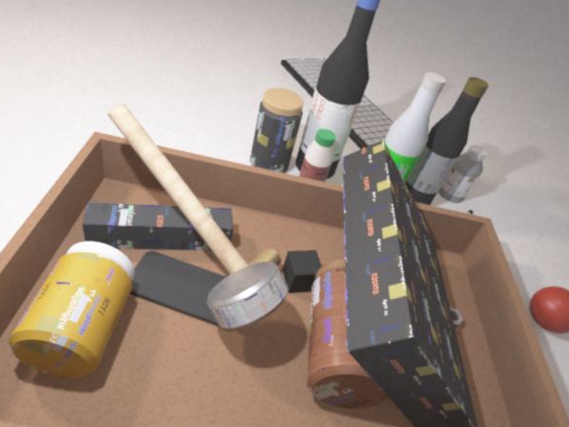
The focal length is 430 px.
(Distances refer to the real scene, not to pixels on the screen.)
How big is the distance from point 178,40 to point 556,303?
3.123 ft

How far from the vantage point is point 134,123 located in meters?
0.51

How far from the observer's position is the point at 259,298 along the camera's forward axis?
1.390 feet

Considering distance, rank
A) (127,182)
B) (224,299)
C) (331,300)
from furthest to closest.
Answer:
1. (127,182)
2. (331,300)
3. (224,299)

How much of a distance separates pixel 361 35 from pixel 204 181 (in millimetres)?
309

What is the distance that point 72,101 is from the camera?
2.541 feet

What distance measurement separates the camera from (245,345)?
0.50 m

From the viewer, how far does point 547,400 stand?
0.45 metres

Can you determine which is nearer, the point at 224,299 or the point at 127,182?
the point at 224,299

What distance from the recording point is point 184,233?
0.55 metres

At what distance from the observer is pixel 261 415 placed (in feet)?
1.46

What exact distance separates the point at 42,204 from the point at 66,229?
0.07 meters

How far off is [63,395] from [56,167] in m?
0.36

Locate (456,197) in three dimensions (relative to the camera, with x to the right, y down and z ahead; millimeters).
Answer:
(314, -29, 782)

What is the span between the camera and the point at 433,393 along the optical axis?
1.257 ft

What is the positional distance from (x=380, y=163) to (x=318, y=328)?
0.656 feet

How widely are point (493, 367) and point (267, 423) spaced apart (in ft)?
1.00

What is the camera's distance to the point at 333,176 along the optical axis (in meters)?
0.77

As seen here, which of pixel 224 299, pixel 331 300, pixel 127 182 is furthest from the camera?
pixel 127 182

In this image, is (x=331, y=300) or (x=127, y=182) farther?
(x=127, y=182)

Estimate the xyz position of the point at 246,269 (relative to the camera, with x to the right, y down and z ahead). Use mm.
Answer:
(-43, 64, 485)

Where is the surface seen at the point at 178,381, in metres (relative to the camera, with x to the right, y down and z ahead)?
(-0.113, 0.178, 0.451)

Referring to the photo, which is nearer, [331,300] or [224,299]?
[224,299]
